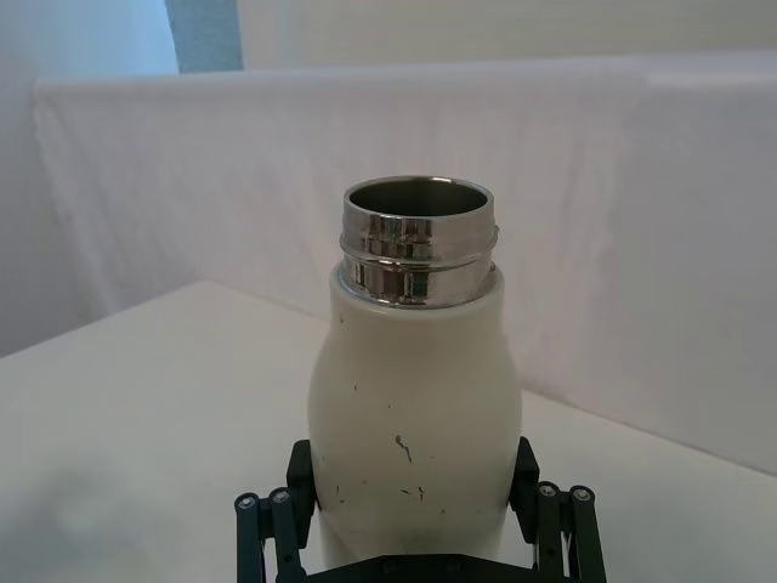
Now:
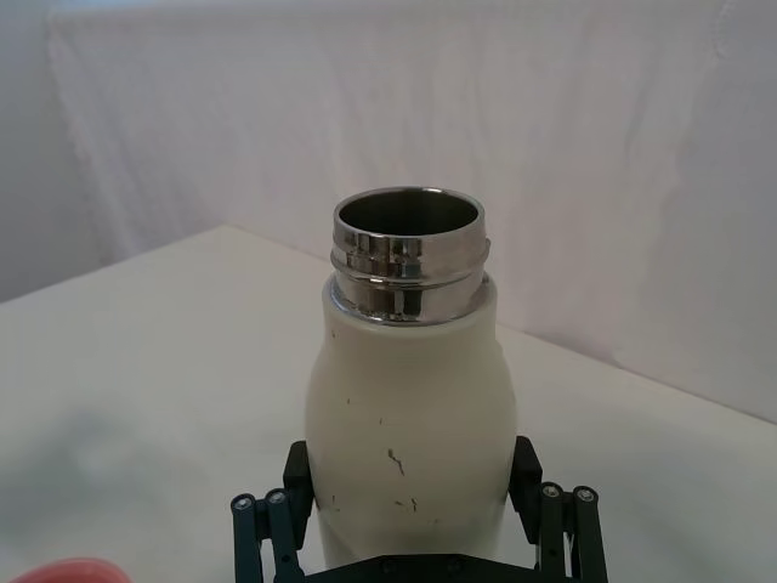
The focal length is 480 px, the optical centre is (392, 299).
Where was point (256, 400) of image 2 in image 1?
[234, 449]
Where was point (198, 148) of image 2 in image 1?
[178, 209]
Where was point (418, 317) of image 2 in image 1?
moved
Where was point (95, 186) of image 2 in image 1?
[75, 244]
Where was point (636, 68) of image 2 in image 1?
[564, 143]
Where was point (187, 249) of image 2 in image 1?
[166, 304]
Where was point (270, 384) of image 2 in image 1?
[247, 433]
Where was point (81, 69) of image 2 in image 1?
[66, 136]
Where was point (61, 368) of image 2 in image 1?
[41, 425]
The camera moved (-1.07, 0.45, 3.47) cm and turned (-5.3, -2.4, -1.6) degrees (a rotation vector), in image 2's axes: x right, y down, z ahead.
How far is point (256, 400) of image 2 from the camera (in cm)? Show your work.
Same point in image 1: (234, 449)
Lens distortion: small
Without the rotation = (234, 449) rotated by (5.3, 2.4, 1.6) degrees = (256, 396)
Disparity in y = 396 - 400 = -4 px, too small to triangulate
Estimated depth ≈ 40.6 cm
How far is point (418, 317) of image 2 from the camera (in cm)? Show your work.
Same point in image 1: it moved, so can't triangulate
Estimated depth ≈ 12.0 cm
